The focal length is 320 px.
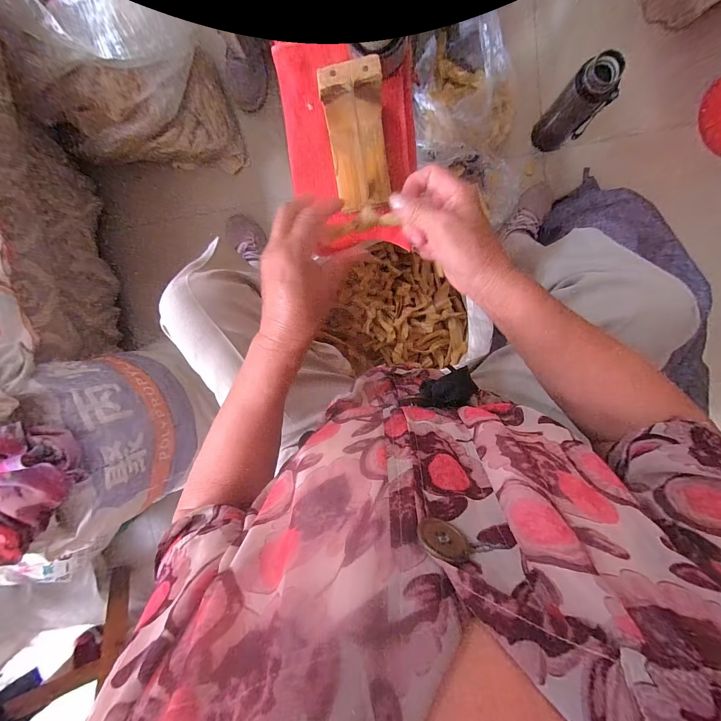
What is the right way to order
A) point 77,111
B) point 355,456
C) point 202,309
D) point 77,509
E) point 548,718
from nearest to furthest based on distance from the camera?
point 548,718 → point 355,456 → point 202,309 → point 77,509 → point 77,111

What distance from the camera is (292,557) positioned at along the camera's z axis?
0.605 feet

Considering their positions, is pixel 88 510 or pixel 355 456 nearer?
pixel 355 456

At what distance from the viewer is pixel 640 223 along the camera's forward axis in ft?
1.877

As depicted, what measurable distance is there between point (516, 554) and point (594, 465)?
10.2 cm

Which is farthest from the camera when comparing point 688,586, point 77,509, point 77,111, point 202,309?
point 77,111

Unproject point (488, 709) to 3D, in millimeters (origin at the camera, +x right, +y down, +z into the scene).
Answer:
(51, 138, 126)

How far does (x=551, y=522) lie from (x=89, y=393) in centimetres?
59.8

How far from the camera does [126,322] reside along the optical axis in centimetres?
84.3

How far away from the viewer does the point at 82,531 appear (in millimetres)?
470

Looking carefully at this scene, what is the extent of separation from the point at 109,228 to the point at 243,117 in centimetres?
41.8

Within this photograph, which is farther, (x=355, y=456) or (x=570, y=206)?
(x=570, y=206)

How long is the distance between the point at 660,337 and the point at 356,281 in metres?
0.432

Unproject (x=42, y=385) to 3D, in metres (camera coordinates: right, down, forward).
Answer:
(-0.444, 0.035, 0.446)

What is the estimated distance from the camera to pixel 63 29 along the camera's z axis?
500 mm

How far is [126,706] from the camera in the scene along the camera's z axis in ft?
0.519

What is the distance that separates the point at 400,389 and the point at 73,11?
77.0 centimetres

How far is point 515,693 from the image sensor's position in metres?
0.129

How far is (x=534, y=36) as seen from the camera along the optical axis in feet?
2.290

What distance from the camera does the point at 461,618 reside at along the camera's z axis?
0.489 feet

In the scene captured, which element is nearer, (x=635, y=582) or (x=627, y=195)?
(x=635, y=582)

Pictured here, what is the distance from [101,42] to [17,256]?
0.372 m

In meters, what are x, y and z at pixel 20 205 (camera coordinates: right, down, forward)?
(-0.571, -0.261, 0.535)
